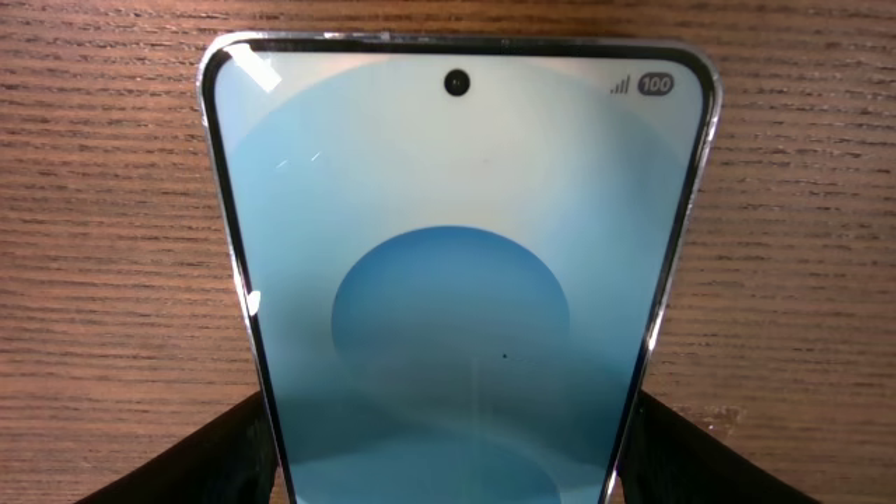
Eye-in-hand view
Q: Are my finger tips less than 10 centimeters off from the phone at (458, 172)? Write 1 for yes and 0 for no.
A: 1
